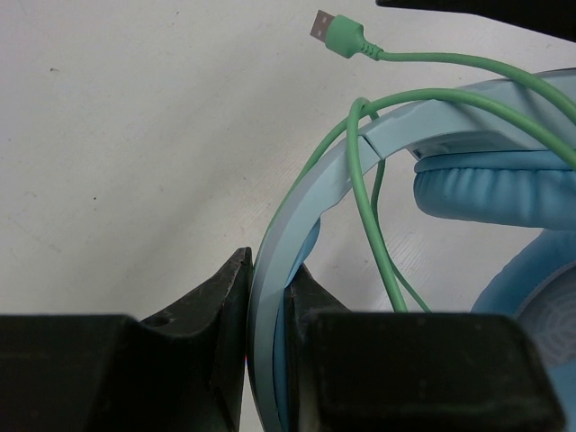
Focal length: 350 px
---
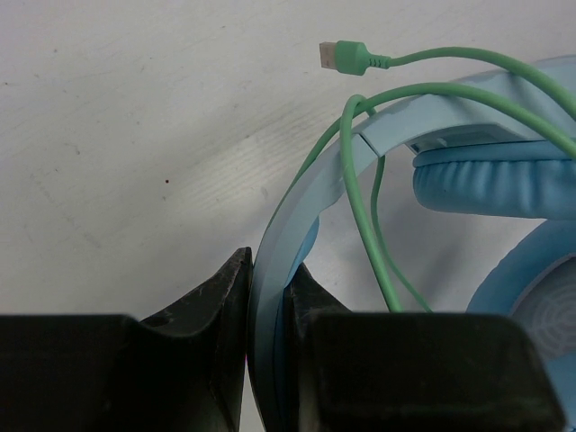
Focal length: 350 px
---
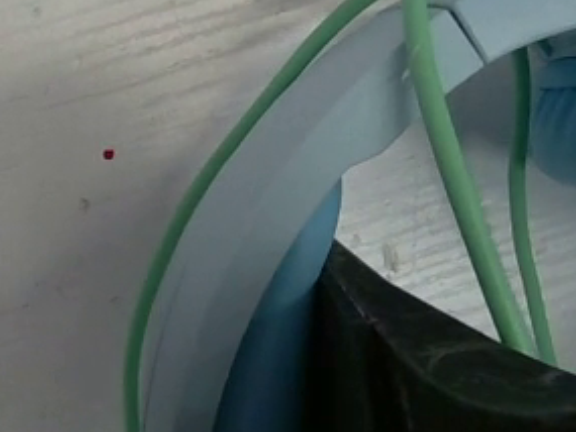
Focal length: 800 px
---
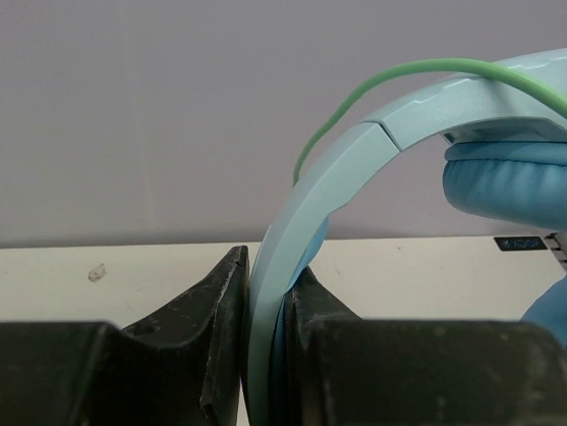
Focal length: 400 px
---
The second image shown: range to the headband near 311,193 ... 4.0 inches.
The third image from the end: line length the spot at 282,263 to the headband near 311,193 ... 0.9 inches.
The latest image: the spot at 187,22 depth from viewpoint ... 15.7 inches.
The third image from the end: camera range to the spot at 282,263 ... 4.2 inches.
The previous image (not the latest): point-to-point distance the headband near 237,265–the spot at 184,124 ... 2.7 inches.
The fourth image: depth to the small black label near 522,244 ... 30.7 inches.
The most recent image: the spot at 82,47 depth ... 15.8 inches.
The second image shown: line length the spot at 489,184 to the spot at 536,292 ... 3.4 inches.
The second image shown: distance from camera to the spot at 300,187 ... 4.2 inches.
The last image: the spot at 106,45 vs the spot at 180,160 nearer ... The spot at 106,45.
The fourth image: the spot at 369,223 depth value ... 27.8 inches.
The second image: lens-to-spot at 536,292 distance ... 6.4 inches.
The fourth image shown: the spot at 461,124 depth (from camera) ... 3.9 inches.
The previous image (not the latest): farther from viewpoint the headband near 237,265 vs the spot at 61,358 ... The spot at 61,358.
